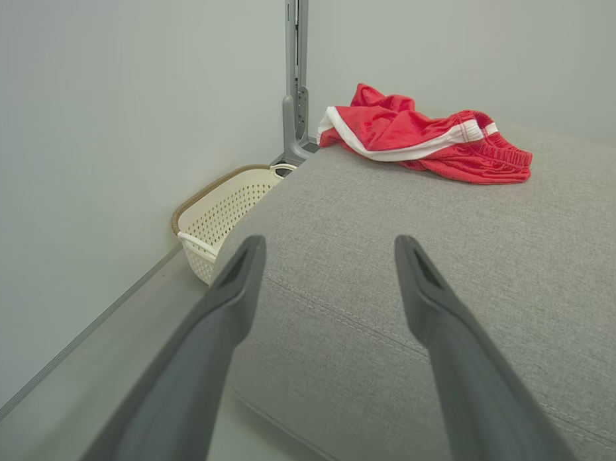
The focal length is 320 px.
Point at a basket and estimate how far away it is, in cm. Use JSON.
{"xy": [206, 217], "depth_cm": 69.8}
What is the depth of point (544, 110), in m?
0.745
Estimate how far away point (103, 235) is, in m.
0.500
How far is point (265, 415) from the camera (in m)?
0.380
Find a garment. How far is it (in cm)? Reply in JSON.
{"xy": [454, 146], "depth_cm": 36.2}
